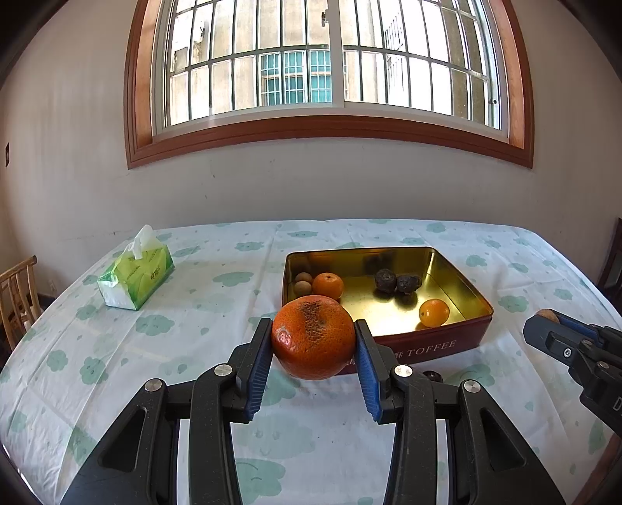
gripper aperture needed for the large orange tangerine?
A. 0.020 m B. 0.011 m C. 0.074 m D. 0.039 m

D

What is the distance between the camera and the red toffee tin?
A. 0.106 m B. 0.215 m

B

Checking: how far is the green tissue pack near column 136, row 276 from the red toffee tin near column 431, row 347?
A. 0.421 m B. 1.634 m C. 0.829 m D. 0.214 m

A

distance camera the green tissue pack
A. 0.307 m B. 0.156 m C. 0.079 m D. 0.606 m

A

